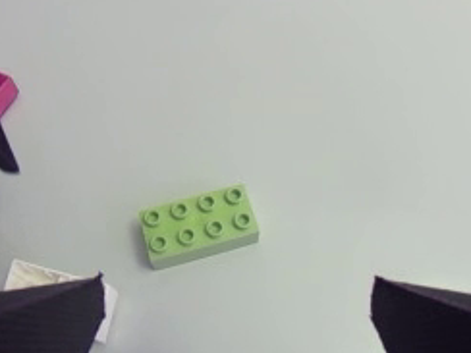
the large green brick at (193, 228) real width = 0.034 meters
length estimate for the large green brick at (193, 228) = 0.060 meters
